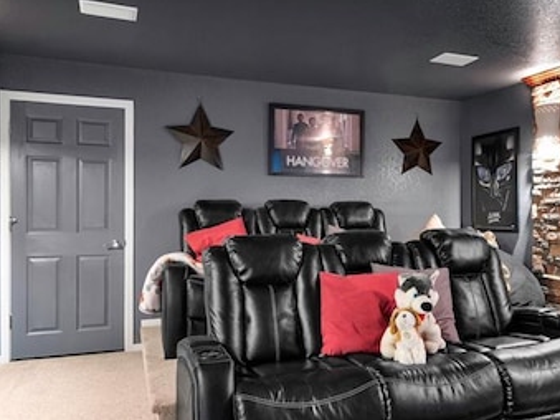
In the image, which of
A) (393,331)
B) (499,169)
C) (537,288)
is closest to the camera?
(393,331)

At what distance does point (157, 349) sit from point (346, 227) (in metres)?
2.00

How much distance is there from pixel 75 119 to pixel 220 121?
123cm

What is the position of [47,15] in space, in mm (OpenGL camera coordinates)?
(-1469, 1244, -3488)

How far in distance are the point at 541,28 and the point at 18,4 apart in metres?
3.35

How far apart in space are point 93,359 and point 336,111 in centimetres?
322

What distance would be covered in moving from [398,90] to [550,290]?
2.50m

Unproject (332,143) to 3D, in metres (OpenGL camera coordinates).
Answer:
(0.57, 0.70, -5.32)

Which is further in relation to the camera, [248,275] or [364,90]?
[364,90]

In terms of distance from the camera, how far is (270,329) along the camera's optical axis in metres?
2.54

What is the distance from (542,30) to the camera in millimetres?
3379

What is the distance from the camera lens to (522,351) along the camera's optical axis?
2348mm

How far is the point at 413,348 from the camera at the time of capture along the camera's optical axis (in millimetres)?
2311

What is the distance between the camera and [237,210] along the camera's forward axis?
184 inches

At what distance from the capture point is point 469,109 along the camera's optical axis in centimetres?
566

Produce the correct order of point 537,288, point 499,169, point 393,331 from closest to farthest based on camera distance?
point 393,331
point 537,288
point 499,169

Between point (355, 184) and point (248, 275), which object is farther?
point (355, 184)

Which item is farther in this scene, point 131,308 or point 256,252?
point 131,308

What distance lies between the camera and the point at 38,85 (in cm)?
452

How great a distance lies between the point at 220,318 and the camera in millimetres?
2536

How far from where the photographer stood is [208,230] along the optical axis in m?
4.41

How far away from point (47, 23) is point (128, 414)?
2.59 meters

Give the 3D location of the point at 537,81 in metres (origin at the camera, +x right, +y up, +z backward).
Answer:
(2.41, 1.19, -4.52)
